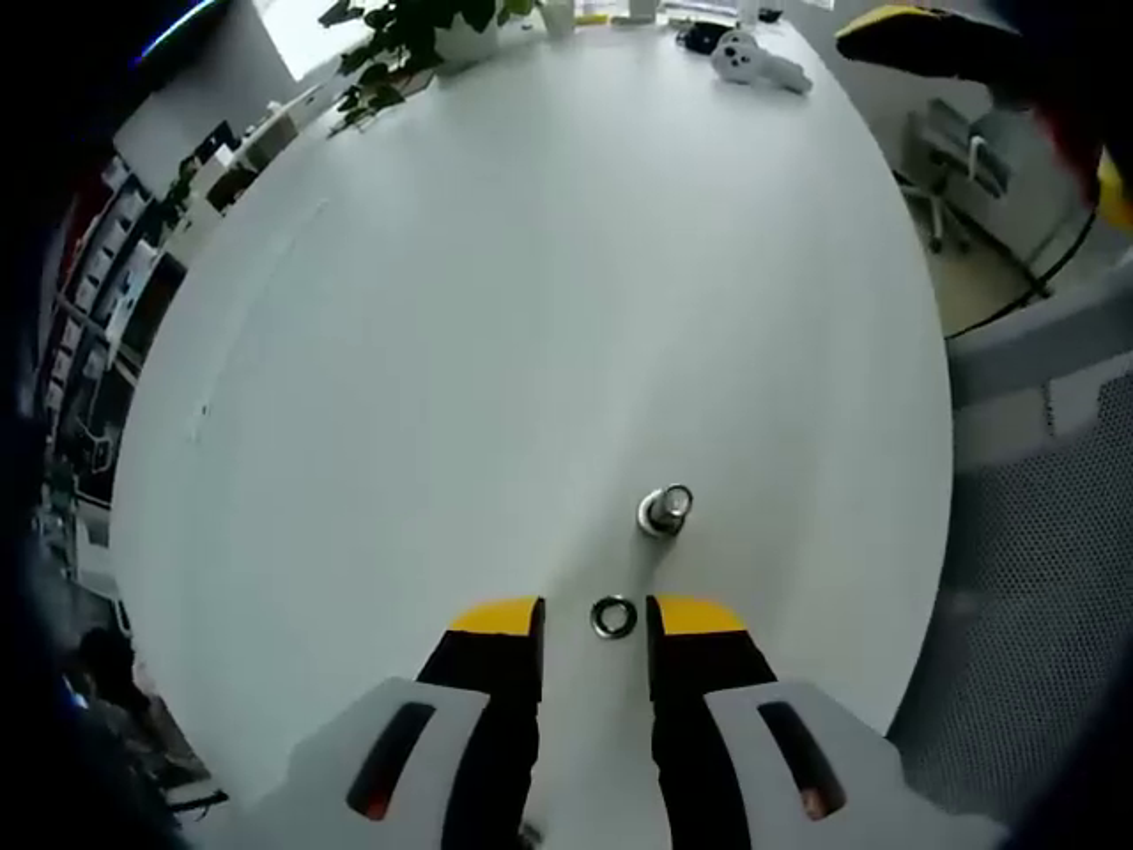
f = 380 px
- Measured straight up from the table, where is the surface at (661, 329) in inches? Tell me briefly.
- Its height is 0.0 inches.
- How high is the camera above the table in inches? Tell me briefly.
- The camera is at 6.5 inches.
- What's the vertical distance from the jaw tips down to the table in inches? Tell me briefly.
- The drop is 1.2 inches.
